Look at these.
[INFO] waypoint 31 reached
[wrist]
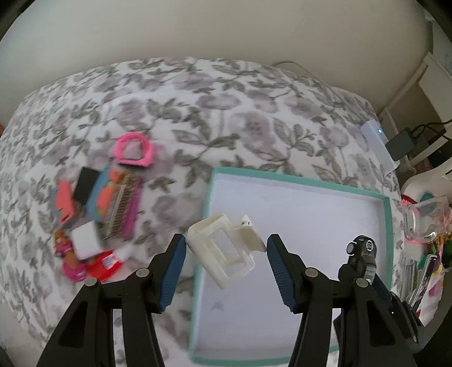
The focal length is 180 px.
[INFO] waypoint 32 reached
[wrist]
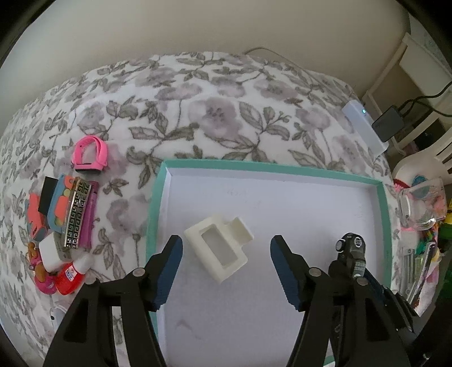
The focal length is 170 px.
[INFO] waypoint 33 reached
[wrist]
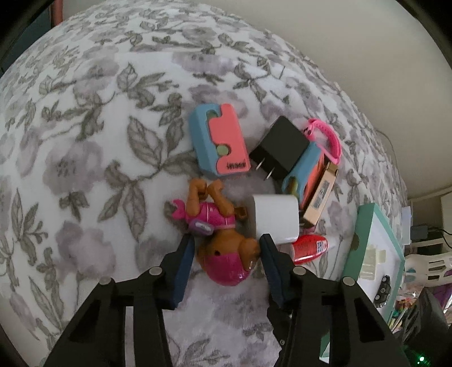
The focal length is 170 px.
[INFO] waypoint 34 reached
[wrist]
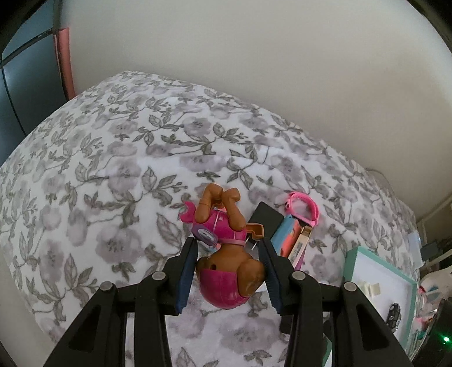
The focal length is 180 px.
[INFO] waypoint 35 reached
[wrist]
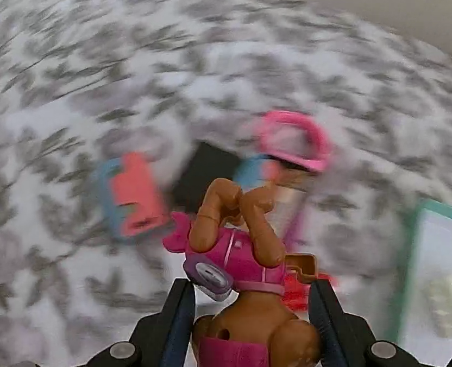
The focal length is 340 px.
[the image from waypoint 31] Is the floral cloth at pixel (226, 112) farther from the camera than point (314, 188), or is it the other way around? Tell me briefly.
It would be the floral cloth at pixel (226, 112).
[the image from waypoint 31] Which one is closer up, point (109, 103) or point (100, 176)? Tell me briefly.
Point (100, 176) is the nearer one.
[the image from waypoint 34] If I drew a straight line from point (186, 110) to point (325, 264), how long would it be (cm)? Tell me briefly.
Roughly 44.2 cm.
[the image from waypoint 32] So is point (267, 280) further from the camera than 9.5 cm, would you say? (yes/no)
Yes
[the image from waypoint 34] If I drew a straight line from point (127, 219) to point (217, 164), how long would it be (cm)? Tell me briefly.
roughly 17.3 cm
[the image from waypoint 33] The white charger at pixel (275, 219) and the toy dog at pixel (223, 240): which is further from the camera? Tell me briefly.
The white charger is further.
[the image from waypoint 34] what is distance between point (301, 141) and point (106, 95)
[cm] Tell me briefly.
roughly 59.3 cm
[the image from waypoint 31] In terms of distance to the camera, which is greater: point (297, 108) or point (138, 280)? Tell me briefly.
Point (297, 108) sits farther back.
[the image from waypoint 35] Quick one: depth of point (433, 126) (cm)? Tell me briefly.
It's about 31.9 cm away.
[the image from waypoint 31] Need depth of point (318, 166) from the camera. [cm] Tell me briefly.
Estimated at 25.9 cm.
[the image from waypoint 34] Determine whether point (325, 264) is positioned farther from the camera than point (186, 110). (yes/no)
No
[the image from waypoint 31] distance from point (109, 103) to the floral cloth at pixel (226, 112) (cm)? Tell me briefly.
About 23.0 cm, straight-line.
